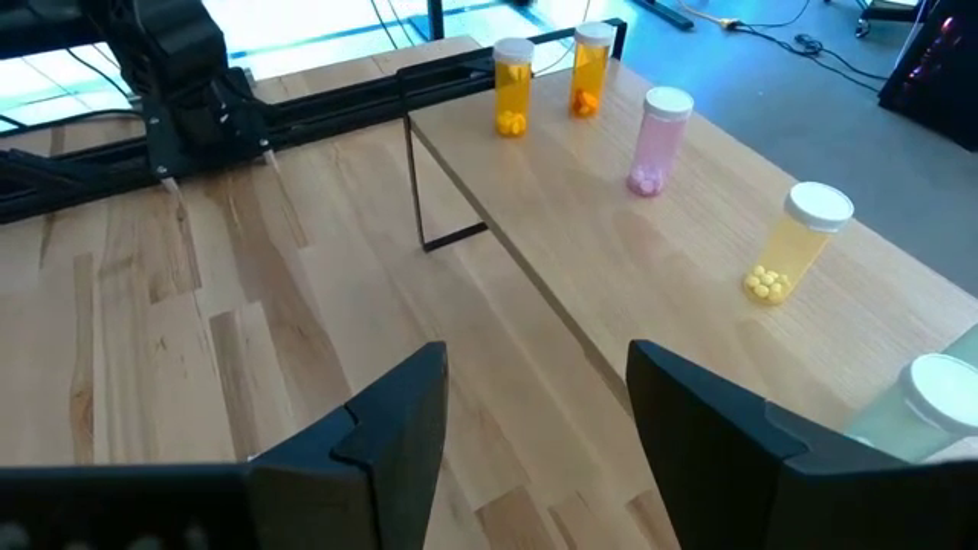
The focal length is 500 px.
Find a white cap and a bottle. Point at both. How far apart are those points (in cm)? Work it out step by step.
White cap: pixel (819, 208), depth ≈ 21.4 cm
Bottle: pixel (667, 100), depth ≈ 27.2 cm
Offset in the image plane ≈ 8.2 cm
Depth offset = 27.2 - 21.4 = 5.8 cm
Straight-line distance = sqrt(offset in the image plane^2 + depth offset^2) = sqrt(8.2^2 + 5.8^2) = 10.0 cm
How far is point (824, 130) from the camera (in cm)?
215.2
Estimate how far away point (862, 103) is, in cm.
230.6
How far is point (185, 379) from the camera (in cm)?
38.5
